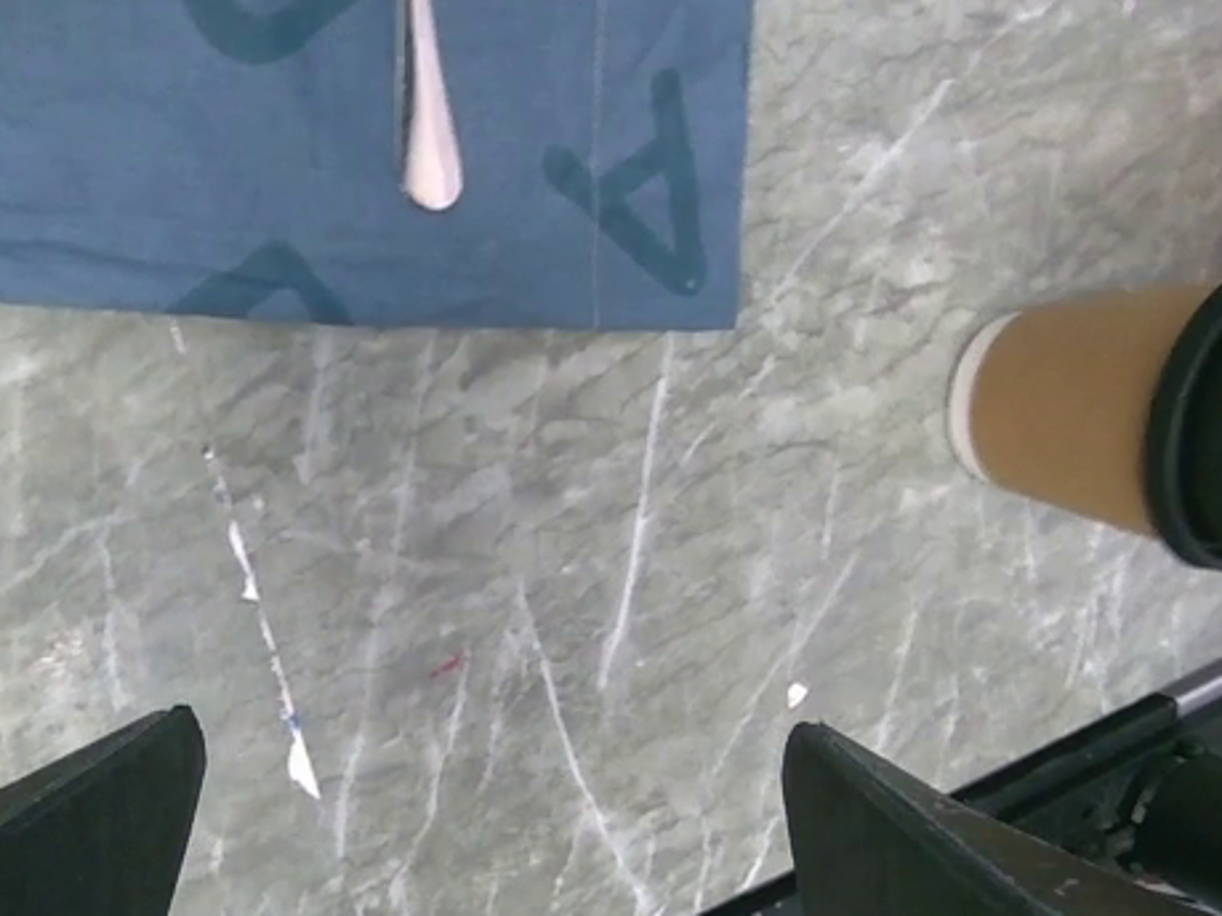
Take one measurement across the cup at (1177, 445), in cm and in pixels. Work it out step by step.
Real span ≈ 8.3 cm
Edges: (1150, 287), (1199, 565)
Span in pixels = √((1199 − 1150)² + (565 − 287)²) = 282 px
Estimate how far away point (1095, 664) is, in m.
0.44
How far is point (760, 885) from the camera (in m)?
0.40
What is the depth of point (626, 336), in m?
0.31
